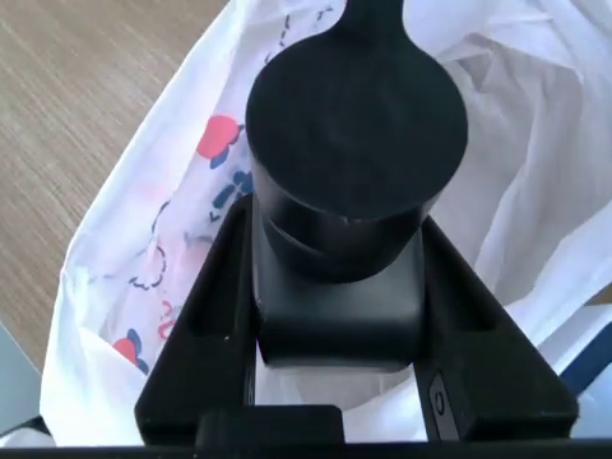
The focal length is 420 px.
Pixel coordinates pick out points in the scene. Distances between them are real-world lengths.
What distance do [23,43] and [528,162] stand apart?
1.183ft

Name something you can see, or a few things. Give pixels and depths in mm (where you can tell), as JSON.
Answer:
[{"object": "container", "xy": [355, 140], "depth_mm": 61}, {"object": "bag", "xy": [156, 255]}]

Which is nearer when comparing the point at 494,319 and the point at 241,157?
the point at 494,319

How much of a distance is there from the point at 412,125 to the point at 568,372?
0.157m

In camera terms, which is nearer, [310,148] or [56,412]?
[310,148]

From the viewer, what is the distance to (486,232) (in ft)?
0.776

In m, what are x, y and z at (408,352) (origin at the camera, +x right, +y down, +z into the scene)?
(0.022, 0.026, 0.090)

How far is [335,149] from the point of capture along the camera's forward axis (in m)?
0.060

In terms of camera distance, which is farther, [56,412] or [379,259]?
[56,412]

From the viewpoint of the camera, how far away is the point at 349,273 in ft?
0.263

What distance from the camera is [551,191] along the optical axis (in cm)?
21.8

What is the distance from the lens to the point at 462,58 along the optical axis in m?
0.266

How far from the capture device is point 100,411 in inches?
6.46

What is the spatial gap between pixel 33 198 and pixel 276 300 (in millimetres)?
252

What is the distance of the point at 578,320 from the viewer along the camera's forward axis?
0.179 metres

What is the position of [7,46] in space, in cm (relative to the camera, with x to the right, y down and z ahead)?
(-22.7, -13.9, 30.1)

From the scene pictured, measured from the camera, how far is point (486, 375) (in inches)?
2.92

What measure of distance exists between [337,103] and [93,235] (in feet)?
0.496
